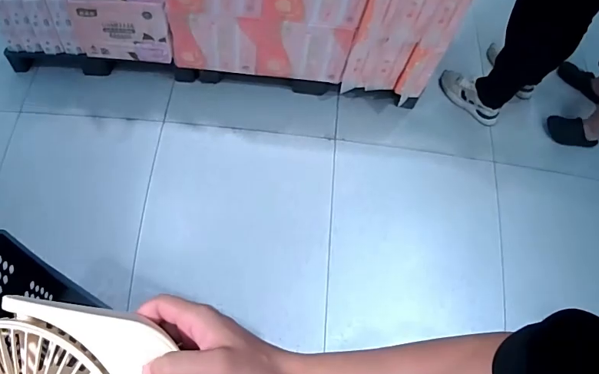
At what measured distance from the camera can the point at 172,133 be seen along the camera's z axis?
1.633 meters

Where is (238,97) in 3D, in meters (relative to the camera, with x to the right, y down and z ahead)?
(-0.231, -0.334, 1.740)

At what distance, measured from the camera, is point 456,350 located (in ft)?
1.114

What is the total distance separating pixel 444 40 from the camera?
1357mm

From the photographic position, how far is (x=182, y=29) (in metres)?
1.430

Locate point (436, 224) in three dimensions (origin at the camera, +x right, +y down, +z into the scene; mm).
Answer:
(471, 128, 1587)

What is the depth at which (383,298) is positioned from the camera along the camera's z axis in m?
1.461

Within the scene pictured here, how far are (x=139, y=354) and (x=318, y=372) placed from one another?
0.124 m

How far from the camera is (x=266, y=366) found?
301 mm

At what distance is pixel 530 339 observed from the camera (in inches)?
12.31

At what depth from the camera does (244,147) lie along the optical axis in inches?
64.48

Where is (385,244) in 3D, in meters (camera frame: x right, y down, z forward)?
(0.286, 0.193, 1.550)

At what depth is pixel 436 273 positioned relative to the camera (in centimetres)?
152.4
